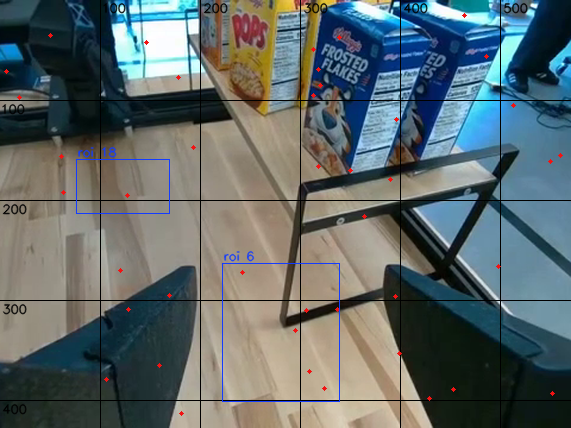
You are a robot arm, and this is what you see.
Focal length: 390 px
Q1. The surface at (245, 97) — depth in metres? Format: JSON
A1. {"answer_m": 0.418}

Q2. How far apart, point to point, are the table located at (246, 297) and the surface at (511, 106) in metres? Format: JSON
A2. {"answer_m": 3.051}

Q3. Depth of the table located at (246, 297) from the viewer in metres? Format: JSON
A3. {"answer_m": 0.414}

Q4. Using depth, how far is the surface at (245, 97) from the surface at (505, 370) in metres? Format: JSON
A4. {"answer_m": 0.394}

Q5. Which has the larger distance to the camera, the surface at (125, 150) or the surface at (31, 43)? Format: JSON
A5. {"answer": "surface at (125, 150)"}

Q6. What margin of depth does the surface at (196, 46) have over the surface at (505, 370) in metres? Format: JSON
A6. {"answer_m": 0.454}

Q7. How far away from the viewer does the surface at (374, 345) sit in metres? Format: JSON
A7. {"answer_m": 0.392}

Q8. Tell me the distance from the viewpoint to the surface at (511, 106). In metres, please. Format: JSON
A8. {"answer_m": 2.841}

